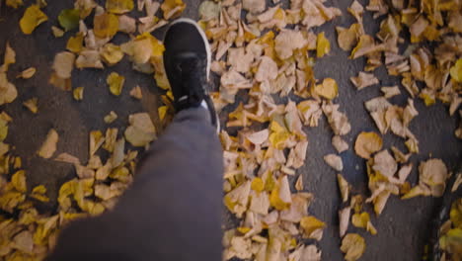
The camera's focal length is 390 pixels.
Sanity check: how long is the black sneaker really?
about 278 millimeters
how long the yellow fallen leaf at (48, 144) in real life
about 72 millimeters
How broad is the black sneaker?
about 111 millimeters
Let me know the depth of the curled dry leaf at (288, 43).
about 964 millimeters
